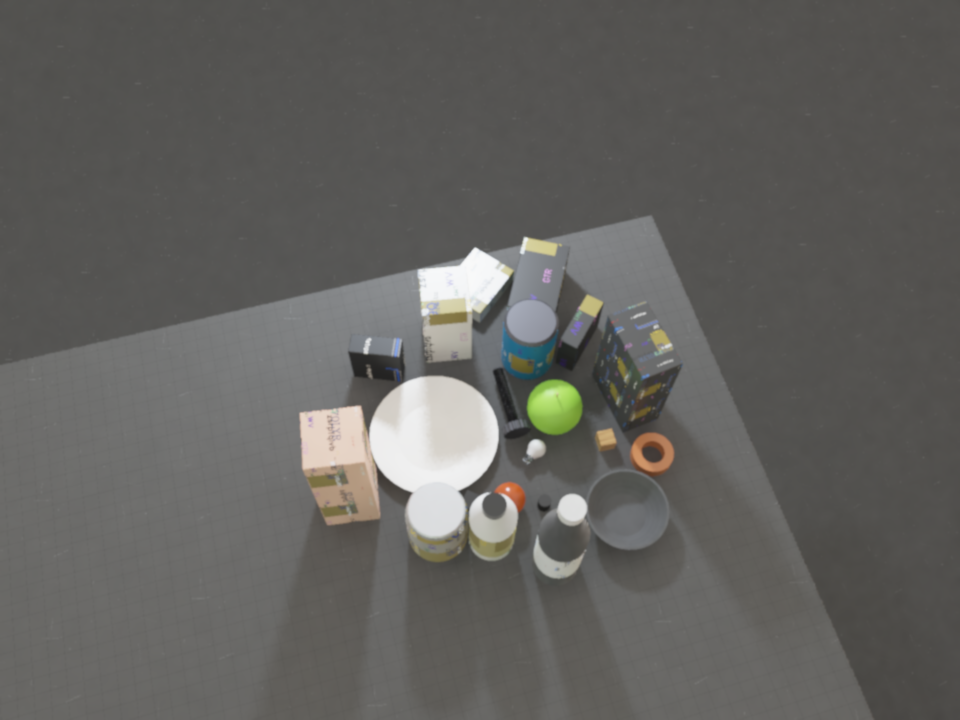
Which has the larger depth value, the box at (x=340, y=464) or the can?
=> The can
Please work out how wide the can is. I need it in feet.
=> 0.2 feet
